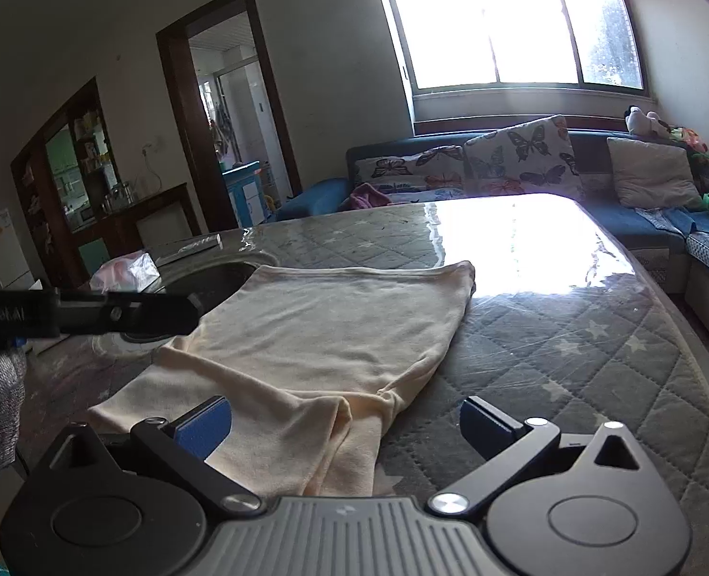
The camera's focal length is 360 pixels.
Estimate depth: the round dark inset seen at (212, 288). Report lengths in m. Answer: The camera is 0.504m from the round dark inset seen at (212, 288).
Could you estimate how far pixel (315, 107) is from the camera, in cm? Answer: Maybe 200.3cm.
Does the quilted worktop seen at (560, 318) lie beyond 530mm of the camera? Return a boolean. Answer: false
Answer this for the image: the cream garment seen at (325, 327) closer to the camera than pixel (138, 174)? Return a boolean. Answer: true
